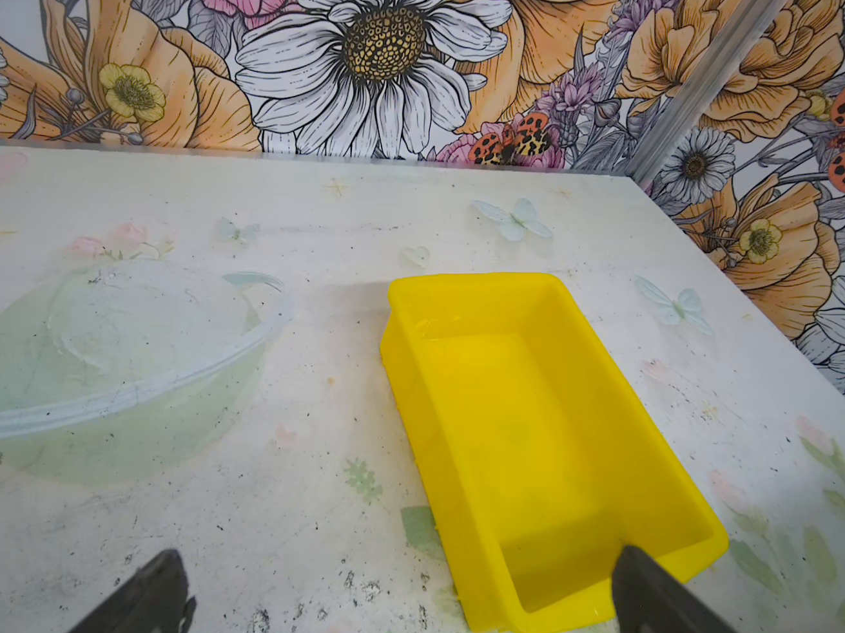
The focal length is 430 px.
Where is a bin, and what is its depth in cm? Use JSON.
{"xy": [535, 438], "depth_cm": 38.9}
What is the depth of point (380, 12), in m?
0.49
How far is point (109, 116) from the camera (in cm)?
48.1
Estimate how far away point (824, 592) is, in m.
0.37
